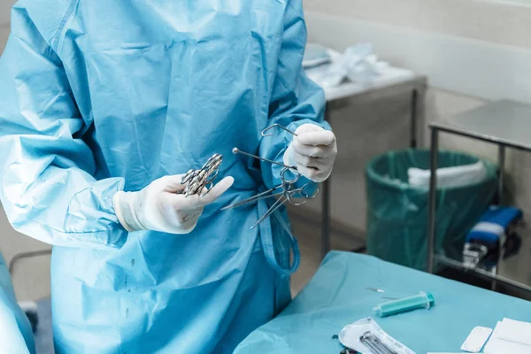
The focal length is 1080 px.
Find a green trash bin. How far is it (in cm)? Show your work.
Position in the image: (412, 207)
Endpoints: (367, 222), (496, 184)
Span in pixels = sqrt((496 - 367)**2 + (222 - 184)**2) = 134 px
Actual span ~ 39.8 cm
Depth = focal length * actual span / span in pixels = 1080 * 39.8 / 134 = 320.8 cm
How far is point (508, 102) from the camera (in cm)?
301.7
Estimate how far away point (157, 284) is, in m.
2.01
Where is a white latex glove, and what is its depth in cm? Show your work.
Position in the image: (165, 206)
Endpoints: (116, 214), (231, 185)
Span in pixels = sqrt((231 - 116)**2 + (214 - 185)**2) = 119 px
Actual span ~ 20.4 cm
Depth = focal length * actual span / span in pixels = 1080 * 20.4 / 119 = 185.1 cm
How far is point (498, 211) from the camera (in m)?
3.08
